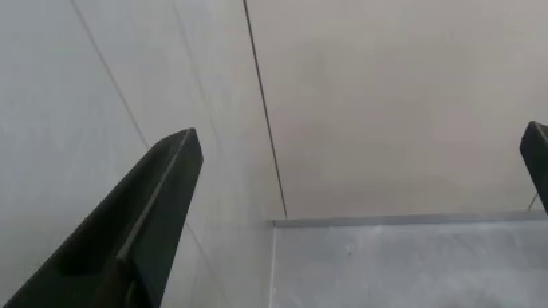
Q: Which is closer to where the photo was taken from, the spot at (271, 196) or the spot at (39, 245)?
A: the spot at (39, 245)
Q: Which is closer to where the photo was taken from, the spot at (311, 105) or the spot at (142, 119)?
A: the spot at (142, 119)
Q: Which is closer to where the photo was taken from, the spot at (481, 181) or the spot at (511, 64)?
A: the spot at (511, 64)
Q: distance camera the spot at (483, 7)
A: around 372 millimetres
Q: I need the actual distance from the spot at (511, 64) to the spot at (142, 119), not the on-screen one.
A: around 355 millimetres
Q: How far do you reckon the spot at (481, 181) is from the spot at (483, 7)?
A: around 292 millimetres
